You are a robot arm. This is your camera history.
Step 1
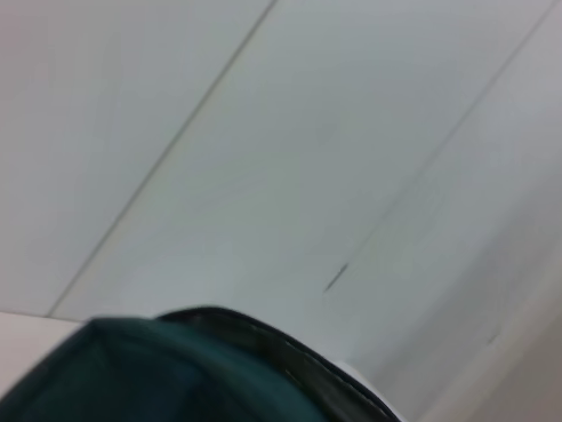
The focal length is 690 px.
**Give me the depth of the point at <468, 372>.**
1510mm.

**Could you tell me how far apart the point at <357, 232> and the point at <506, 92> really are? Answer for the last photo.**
251mm.

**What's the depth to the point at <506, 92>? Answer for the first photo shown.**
862mm.

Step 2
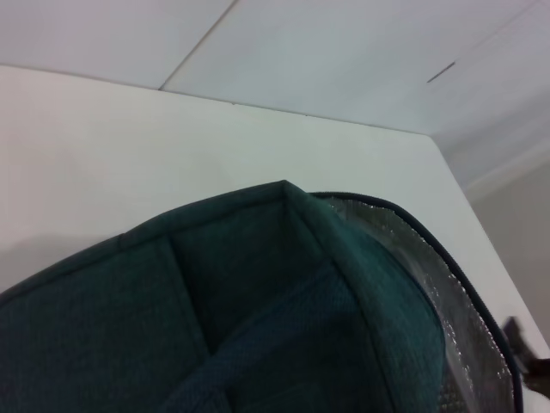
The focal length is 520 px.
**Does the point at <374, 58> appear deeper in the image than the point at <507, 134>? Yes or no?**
No.

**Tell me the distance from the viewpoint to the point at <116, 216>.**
402mm.

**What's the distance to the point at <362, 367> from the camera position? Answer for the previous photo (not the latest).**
1127mm.

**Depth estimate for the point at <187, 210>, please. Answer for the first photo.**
621mm.

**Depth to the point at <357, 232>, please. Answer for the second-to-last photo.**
846mm.

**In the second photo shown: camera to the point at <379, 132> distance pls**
813mm.

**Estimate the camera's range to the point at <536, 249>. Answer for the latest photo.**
1578mm.

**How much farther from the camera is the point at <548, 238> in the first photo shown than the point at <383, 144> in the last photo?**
499mm.

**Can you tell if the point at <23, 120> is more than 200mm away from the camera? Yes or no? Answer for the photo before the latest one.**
Yes.

